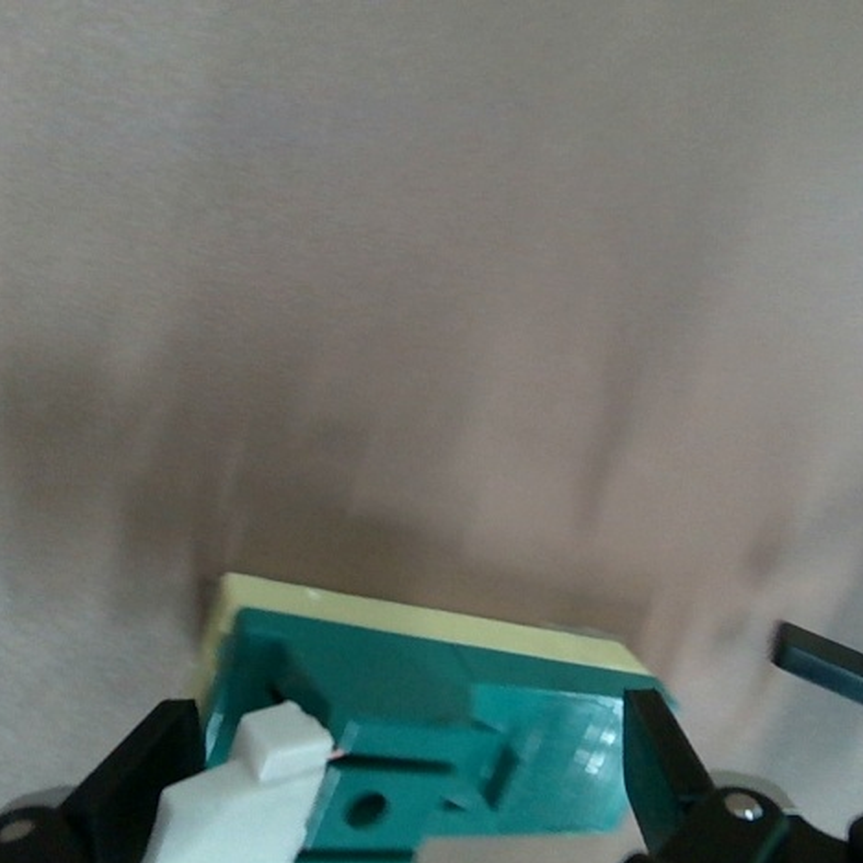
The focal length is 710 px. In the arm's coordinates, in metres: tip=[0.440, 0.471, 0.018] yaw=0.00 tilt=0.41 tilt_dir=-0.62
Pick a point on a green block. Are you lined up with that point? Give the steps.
Green block: pixel (459, 711)
Spot straight below the gripper: (413, 703)
Offset right in the image ≈ 0.004 m
Offset up in the image ≈ 0.011 m
Image right, in the arm's axes = (cos(yaw), sin(yaw)) = (cos(0.00), sin(0.00)) = (1.000, 0.000)
Image up, in the arm's axes = (-sin(yaw), cos(yaw)) = (0.000, 1.000)
Move = offset right · image right + offset up · image up = 0.004 · (1.000, 0.000) + 0.011 · (0.000, 1.000) = (0.004, 0.011) m
Target = tip + move = (0.440, 0.471) + (0.004, 0.011) = (0.444, 0.482) m
Length of the move = √(0.004² + 0.011²) = 0.012 m
Lined up (within 0.02 m)? 0.012 < 0.02, so yes
